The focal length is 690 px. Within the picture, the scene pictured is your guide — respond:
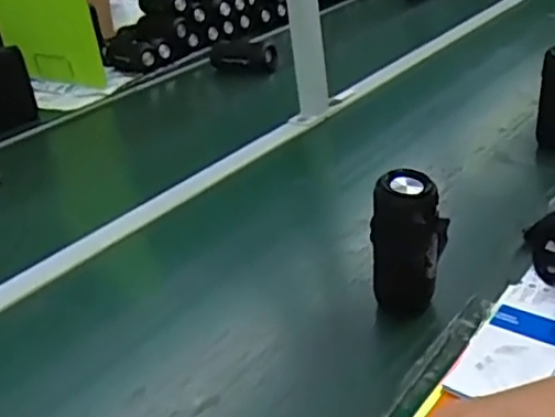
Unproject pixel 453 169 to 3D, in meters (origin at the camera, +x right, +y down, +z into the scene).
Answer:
(0.267, -0.059, 1.042)

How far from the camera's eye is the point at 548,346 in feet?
2.118

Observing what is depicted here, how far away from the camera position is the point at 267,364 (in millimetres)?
694

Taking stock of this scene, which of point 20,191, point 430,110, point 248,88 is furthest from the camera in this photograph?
point 248,88

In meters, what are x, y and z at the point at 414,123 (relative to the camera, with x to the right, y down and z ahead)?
(0.254, -0.158, 1.272)

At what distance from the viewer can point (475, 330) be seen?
0.689 metres

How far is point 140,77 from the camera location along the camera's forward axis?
1.725 metres

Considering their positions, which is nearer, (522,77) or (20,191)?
(522,77)

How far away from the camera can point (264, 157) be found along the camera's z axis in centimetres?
117.9

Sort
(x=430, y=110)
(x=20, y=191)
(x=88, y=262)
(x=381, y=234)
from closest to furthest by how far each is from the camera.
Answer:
1. (x=381, y=234)
2. (x=88, y=262)
3. (x=430, y=110)
4. (x=20, y=191)

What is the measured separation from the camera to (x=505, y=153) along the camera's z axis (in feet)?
3.315

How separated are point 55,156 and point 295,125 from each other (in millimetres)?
619

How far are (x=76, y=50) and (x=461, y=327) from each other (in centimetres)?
124.2

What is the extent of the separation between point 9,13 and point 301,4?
894mm

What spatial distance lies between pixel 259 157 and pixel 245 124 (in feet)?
2.195

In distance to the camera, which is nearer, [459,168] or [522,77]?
[459,168]

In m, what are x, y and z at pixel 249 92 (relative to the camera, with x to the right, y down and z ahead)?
(-0.069, -0.289, 1.731)

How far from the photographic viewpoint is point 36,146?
1559 millimetres

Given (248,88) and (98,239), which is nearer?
(98,239)

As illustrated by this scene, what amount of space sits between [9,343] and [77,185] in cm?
87.2

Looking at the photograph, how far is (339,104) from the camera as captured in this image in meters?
1.388

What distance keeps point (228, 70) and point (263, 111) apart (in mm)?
133

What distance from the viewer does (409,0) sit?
2.243m
